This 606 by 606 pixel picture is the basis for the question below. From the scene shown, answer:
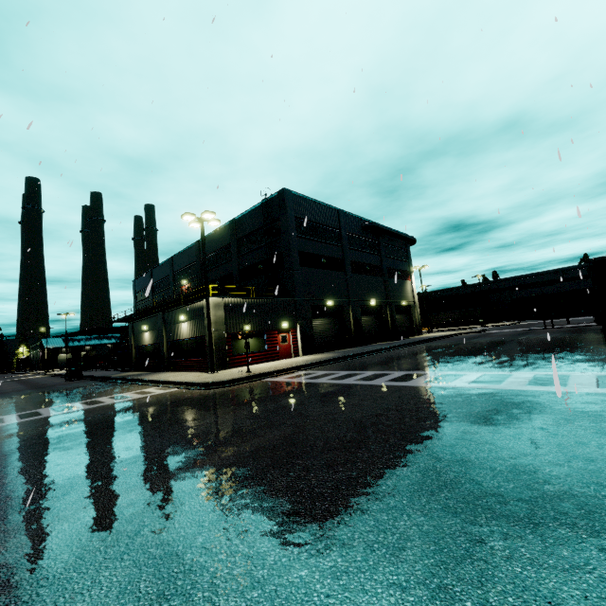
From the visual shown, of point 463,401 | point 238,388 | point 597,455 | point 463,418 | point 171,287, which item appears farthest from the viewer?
point 171,287

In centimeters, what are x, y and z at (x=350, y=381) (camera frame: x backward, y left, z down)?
(-1194, -188, 308)

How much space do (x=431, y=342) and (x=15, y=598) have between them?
31357 mm

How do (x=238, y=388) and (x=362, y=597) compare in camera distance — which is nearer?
(x=362, y=597)

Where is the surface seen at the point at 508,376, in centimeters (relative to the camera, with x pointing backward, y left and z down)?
(-960, -653, 233)

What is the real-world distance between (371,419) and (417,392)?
9.22 feet

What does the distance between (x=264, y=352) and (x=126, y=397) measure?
10297 millimetres

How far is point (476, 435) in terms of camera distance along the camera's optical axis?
509 cm

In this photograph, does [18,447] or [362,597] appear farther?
[18,447]

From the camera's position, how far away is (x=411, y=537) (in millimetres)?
2812

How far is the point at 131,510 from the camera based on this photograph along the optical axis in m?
3.83

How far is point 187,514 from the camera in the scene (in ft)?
11.8

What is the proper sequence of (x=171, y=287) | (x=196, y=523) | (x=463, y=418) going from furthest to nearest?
(x=171, y=287), (x=463, y=418), (x=196, y=523)

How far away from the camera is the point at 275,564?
2652 mm

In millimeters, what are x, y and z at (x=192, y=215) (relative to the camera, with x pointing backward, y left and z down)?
(-18984, 6911, -5488)

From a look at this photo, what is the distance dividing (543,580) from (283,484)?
2.79m

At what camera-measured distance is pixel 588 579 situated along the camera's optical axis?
86.2 inches

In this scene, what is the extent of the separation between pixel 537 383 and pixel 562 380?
0.80 meters

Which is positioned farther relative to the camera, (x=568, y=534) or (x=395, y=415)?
(x=395, y=415)

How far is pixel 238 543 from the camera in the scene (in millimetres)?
2980

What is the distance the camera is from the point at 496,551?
2535mm

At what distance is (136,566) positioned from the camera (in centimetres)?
281

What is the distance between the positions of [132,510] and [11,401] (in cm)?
1997
